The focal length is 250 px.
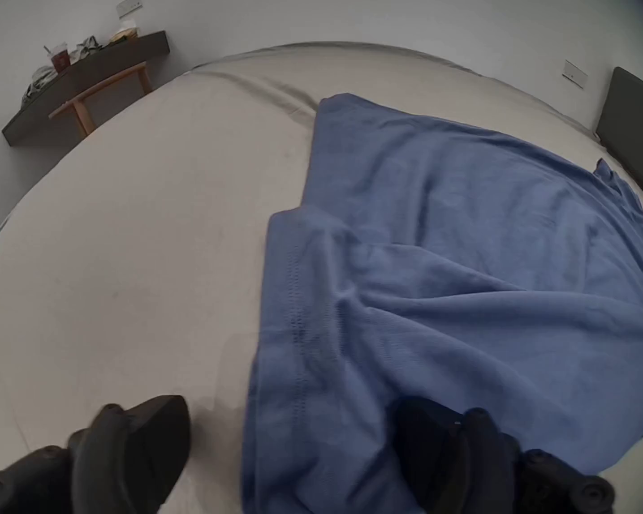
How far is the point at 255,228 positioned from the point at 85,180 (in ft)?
1.013

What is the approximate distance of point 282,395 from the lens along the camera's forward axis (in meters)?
0.118

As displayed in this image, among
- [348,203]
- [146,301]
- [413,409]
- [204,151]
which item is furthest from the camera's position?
[204,151]

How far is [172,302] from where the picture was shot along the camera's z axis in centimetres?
12.6

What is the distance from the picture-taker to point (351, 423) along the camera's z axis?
0.109 metres

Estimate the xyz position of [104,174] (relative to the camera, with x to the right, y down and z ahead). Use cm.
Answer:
(-27.9, -12.0, 24.3)

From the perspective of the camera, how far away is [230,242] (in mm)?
154

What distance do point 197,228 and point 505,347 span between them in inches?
8.96

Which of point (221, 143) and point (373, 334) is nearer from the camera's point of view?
point (373, 334)

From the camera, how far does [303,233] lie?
180 mm

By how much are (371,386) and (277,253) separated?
0.105 meters

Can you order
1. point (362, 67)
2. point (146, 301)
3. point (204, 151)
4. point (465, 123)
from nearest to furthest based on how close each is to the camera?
1. point (146, 301)
2. point (204, 151)
3. point (465, 123)
4. point (362, 67)

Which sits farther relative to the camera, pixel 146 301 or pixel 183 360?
pixel 146 301

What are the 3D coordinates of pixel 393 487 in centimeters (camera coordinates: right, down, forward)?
(4.0, 11.1, 8.8)

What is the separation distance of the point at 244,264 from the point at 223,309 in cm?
3.0

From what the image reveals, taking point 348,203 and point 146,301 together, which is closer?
point 146,301

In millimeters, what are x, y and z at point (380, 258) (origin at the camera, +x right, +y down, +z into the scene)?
(41, 1, 173)

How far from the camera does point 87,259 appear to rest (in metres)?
0.149

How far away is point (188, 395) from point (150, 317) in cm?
5.3

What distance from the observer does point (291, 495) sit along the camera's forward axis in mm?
88

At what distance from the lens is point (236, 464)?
3.04 inches

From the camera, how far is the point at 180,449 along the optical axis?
0.085m

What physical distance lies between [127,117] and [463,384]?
2.406ft
